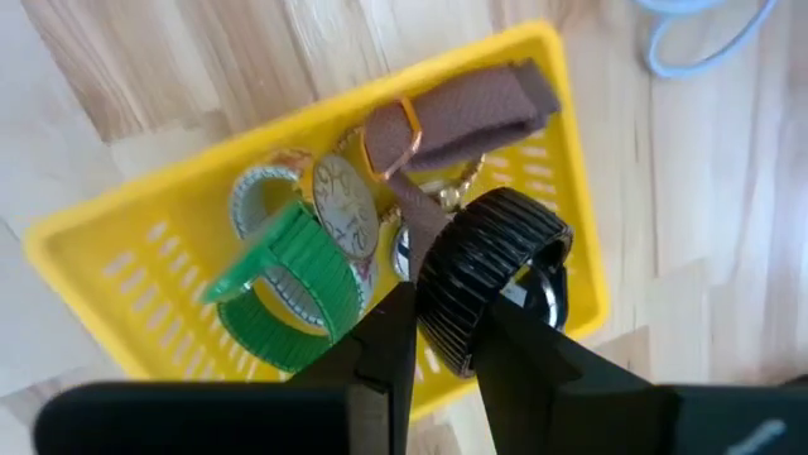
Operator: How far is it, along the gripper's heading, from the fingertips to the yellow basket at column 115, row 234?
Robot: 2 centimeters.
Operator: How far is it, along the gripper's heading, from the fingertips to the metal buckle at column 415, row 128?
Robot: 2 centimeters.
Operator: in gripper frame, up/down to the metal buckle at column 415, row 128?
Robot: 4 centimeters up.
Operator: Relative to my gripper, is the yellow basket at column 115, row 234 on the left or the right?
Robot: Left.
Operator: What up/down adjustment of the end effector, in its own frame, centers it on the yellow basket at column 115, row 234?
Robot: 1 centimeter up.
